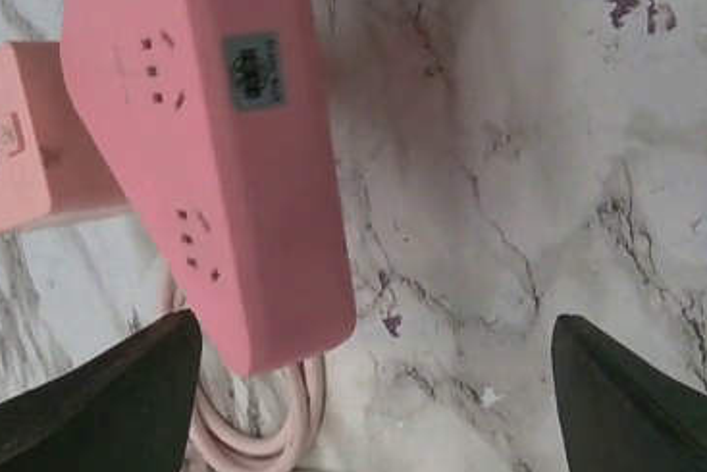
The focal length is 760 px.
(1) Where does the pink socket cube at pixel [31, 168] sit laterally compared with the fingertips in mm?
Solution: left: 118 mm
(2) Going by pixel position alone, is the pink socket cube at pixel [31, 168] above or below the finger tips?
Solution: above
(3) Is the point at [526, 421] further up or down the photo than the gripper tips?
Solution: down
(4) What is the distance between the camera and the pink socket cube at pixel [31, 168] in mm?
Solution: 248 mm
